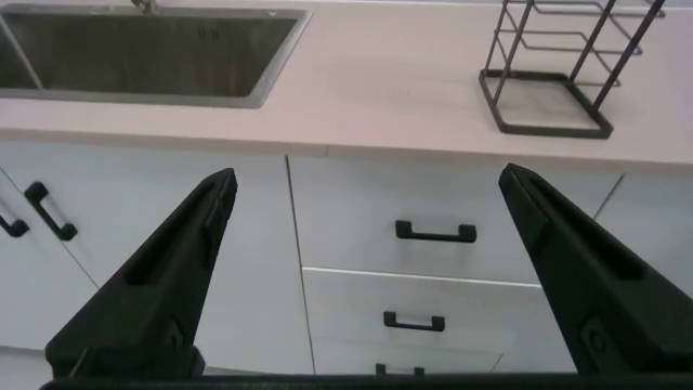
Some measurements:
measured depth of the drawers @ (x=433, y=271) (inches): 20.6
range pixel (x=432, y=98) to pixel (x=430, y=130) (inches): 3.2
pixel (x=432, y=98) depth estimate (inches): 17.8
nearer to lens (pixel (x=68, y=224) / pixel (x=604, y=275)): pixel (x=604, y=275)
